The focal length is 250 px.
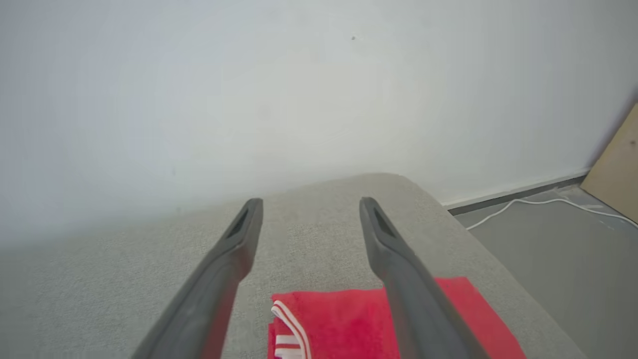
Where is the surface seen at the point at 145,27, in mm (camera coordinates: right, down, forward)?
(-244, -213, 333)

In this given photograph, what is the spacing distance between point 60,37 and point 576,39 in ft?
3.141

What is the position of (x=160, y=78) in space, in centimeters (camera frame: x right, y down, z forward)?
(-24.5, -15.5, 37.2)

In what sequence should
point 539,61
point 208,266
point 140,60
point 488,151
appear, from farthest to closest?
point 488,151
point 539,61
point 140,60
point 208,266

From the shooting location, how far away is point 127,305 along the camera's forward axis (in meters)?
0.247

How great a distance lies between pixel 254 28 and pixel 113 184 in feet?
1.261

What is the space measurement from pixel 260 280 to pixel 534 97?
72.6 centimetres

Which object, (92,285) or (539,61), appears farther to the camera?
(539,61)

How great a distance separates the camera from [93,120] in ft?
1.253

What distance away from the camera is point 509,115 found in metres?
0.581

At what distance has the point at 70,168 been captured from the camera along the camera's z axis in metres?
0.414

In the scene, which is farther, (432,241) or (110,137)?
(110,137)

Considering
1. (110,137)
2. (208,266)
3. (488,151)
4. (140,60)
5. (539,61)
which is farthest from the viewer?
(488,151)

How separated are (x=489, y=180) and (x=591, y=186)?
482 mm

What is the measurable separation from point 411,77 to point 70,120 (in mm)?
593

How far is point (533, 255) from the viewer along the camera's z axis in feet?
2.085

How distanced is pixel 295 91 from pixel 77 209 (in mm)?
482

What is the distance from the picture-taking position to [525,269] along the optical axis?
1.989 ft

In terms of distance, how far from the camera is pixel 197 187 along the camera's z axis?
0.493 m

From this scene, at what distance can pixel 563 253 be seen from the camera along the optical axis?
630 mm

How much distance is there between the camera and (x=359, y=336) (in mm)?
195

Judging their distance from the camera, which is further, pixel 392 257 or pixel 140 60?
pixel 140 60

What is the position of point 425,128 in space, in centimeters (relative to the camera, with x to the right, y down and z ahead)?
(23.9, -11.0, 54.1)
